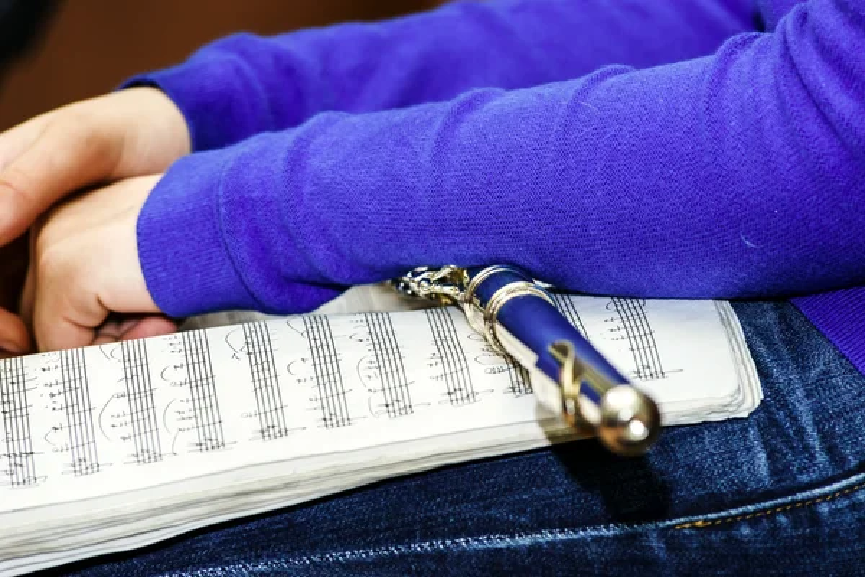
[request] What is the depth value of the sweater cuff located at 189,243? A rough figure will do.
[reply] 77 cm
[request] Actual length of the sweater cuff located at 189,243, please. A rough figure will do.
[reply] 8 cm
